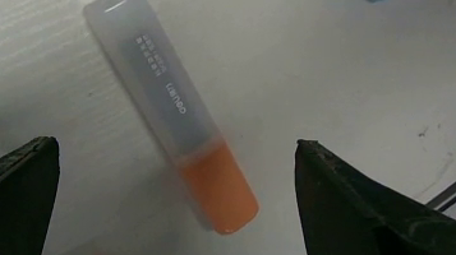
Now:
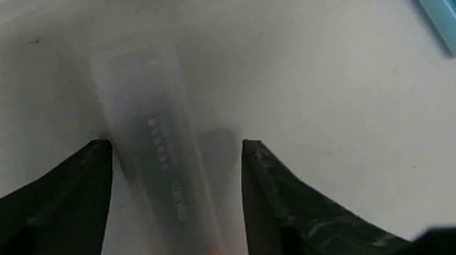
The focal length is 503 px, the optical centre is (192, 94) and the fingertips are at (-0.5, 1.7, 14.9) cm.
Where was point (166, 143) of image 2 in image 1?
[154, 55]
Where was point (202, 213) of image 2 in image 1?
[198, 108]
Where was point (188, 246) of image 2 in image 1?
[193, 135]
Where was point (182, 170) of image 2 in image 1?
[172, 74]
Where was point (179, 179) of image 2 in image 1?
[172, 81]
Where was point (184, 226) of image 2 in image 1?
[185, 118]
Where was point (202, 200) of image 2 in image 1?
[196, 98]
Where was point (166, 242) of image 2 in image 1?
[172, 134]
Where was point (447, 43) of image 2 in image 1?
out of view
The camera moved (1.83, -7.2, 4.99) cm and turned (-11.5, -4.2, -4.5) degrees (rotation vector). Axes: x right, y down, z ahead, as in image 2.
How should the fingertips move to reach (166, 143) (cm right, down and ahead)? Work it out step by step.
Same point in image 1: (154, 55)
Lens distortion: small
With the camera's turn undone = (154, 55) rotated by (11.5, 4.2, 4.5) degrees = (198, -51)
Parallax in y = -51 - 143 = -194 px
Pixels from centre = -51 - 94 = -145 px
Depth = (focal length * move down - pixels from centre * move ahead) / parallax = (503 * (-7.2) - (-145) * 4.99) / (-194) = (-3621.6 - (-723.55)) / (-194) = -2898.05 / (-194) = 14.9 cm
Right of the camera = (x - centre x) * depth / focal length = (166 - 192) * 14.9 / 503 = -0.8 cm
Down from the camera = (y - centre y) * depth / focal length = (143 - 94) * 14.9 / 503 = 1.5 cm
From the fingertips = (right, down, depth) - fingertips = (-0.8, 1.5, 14.9) - (-0.5, 1.7, 14.9) = (-0.3, -0.2, 0.0) cm
Between the fingers? yes
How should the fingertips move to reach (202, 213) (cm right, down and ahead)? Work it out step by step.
Same point in image 1: (198, 108)
Lens distortion: small
With the camera's turn undone = (198, 108) rotated by (11.5, 4.2, 4.5) degrees = (238, 8)
Parallax in y = 8 - 213 = -205 px
Pixels from centre = 8 - 94 = -86 px
Depth = (focal length * move down - pixels from centre * move ahead) / parallax = (503 * (-7.2) - (-86) * 4.99) / (-205) = (-3621.6 - (-429.14)) / (-205) = -3192.46 / (-205) = 15.6 cm
Right of the camera = (x - centre x) * depth / focal length = (202 - 192) * 15.6 / 503 = 0.3 cm
Down from the camera = (y - centre y) * depth / focal length = (213 - 94) * 15.6 / 503 = 3.7 cm
From the fingertips = (right, down, depth) - fingertips = (0.3, 3.7, 15.6) - (-0.5, 1.7, 14.9) = (0.8, 2.0, 0.7) cm
Between the fingers? no
